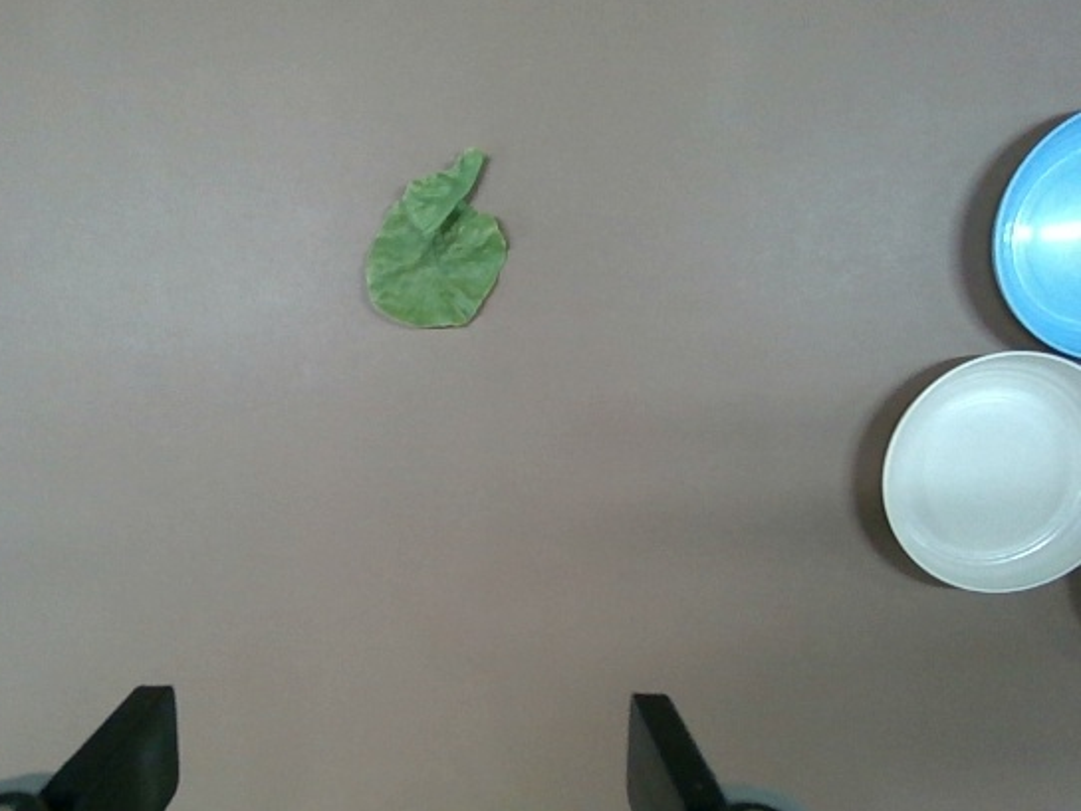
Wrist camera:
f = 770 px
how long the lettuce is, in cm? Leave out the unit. 15
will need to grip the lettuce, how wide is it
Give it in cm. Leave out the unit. 10
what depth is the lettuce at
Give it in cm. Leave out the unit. 63
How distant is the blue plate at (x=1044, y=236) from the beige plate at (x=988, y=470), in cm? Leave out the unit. 19
